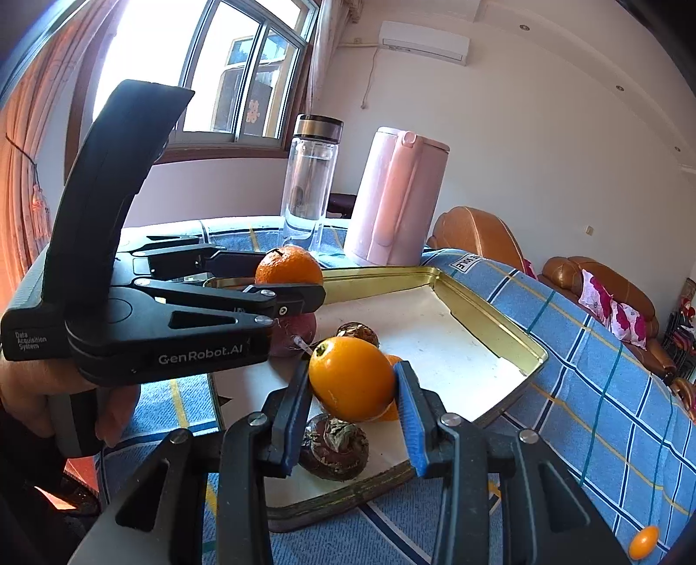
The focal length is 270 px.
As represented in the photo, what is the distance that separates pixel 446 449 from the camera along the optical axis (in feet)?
0.215

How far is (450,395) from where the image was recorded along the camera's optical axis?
21.2 cm

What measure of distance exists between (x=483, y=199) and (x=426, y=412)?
2523 millimetres

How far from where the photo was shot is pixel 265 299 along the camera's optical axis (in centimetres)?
12.0

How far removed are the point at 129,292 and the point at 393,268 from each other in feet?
0.899

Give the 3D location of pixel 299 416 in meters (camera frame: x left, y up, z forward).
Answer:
(0.017, -0.039, 0.083)

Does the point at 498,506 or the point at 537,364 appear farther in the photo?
the point at 537,364

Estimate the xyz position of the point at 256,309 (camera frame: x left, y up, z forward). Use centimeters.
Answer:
(4.3, -0.5, 11.6)

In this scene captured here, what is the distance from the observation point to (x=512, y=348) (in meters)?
0.254

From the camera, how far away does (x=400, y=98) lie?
1857 mm

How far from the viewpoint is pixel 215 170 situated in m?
1.227

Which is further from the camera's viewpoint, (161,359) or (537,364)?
(537,364)

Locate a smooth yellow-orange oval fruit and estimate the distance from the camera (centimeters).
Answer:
(351,377), 9.6 centimeters

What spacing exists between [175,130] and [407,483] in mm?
1527

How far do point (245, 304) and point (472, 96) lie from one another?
103.66 inches

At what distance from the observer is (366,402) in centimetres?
9.6

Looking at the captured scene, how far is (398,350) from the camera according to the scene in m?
0.254

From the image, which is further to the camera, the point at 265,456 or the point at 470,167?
the point at 470,167
